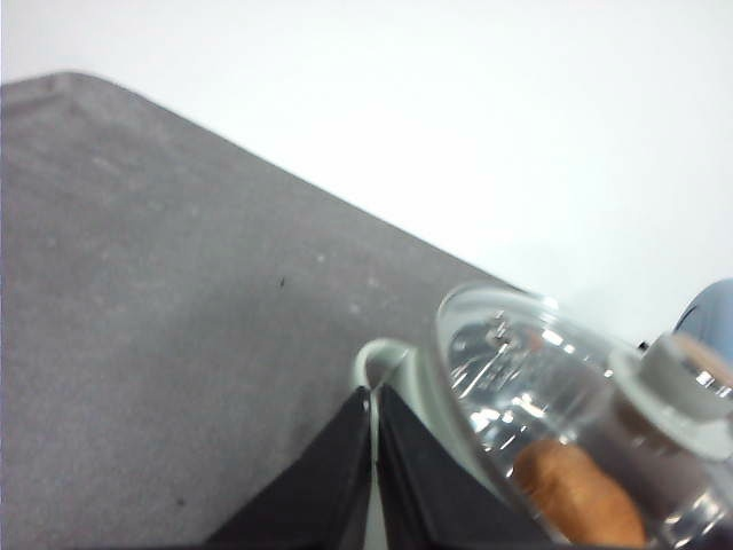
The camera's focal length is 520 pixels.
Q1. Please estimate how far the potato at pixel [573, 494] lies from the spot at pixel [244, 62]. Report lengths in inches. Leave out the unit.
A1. 25.0

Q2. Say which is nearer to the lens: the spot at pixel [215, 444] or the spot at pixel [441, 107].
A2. spot at pixel [215, 444]

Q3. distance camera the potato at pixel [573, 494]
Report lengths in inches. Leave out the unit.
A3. 11.5

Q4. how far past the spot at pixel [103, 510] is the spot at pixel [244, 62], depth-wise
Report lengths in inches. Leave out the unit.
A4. 16.8

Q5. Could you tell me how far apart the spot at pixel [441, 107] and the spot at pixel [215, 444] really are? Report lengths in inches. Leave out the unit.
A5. 21.4

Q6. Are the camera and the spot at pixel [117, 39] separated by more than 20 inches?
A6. Yep

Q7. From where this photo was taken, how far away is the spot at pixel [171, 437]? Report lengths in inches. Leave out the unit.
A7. 12.4

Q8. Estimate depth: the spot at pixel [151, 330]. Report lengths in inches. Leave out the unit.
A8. 14.8

